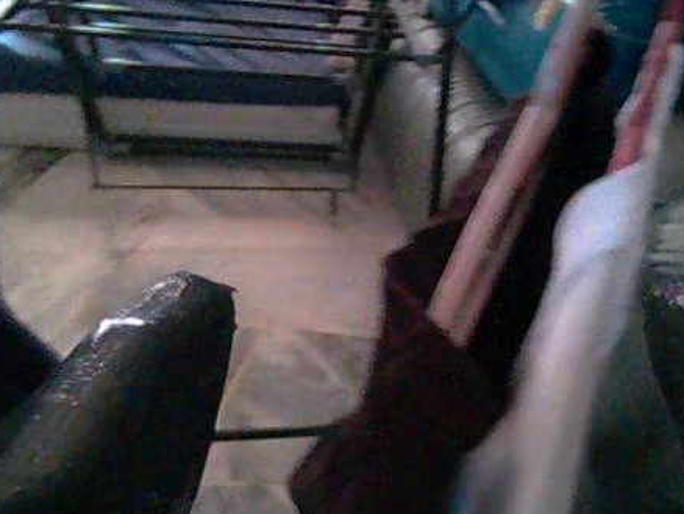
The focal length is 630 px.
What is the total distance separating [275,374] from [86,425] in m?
0.968

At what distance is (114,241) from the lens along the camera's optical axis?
1.198 metres

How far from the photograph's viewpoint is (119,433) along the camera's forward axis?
6.6 centimetres

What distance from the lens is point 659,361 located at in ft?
0.304

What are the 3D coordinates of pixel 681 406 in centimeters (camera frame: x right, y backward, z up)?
(4.8, -8.6, -2.1)

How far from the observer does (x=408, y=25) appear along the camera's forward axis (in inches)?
33.11

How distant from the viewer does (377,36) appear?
1101mm

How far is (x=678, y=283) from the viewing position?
9.3cm

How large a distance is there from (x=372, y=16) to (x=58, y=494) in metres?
1.074

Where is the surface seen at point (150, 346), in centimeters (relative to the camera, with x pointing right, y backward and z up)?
(-2.2, -7.5, -1.0)

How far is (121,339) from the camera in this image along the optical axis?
75 mm

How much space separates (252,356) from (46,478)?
3.260 feet

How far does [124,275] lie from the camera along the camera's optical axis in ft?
3.727

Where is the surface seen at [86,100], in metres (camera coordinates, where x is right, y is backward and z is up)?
(-0.485, -1.253, 0.300)

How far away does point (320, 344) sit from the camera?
3.499 feet

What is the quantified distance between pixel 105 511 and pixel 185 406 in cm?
1.8
